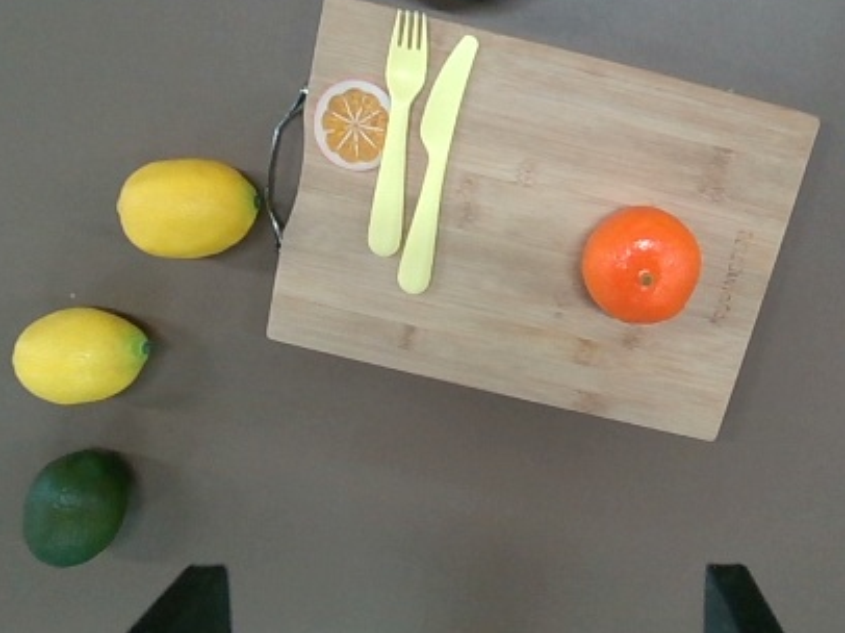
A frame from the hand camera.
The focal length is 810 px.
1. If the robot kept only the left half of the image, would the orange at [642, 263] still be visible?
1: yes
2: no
2
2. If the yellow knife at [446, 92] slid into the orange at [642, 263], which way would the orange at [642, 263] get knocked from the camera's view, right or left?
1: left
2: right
2
